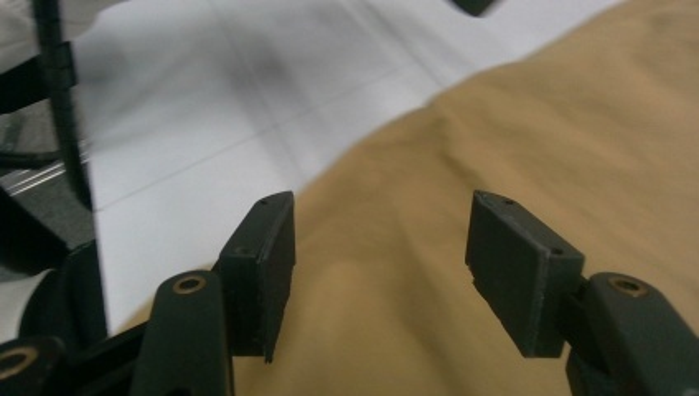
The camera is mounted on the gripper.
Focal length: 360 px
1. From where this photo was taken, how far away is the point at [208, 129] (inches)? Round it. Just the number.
8
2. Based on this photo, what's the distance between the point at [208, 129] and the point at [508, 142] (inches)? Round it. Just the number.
6
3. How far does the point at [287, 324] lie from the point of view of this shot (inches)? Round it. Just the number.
6
